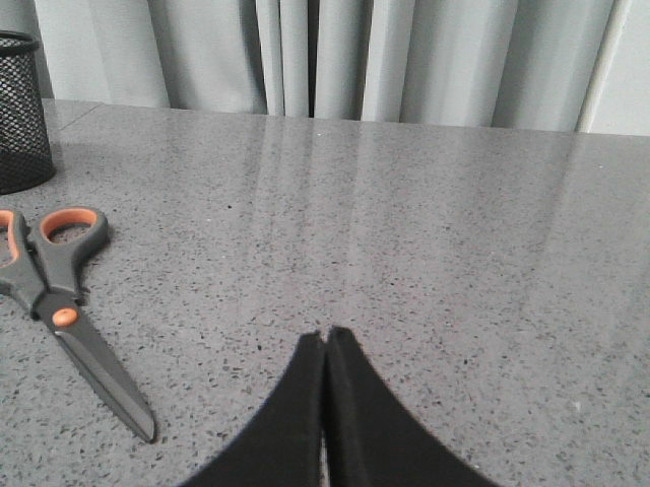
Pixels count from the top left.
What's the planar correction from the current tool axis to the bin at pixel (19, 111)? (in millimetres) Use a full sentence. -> The alignment correction needed for the bin at pixel (19, 111) in the gripper's frame is 207 mm to the left and 29 mm up.
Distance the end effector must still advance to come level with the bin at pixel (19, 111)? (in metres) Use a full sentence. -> In the pointing direction, the distance still to close between the jaws and the bin at pixel (19, 111) is 0.25 m.
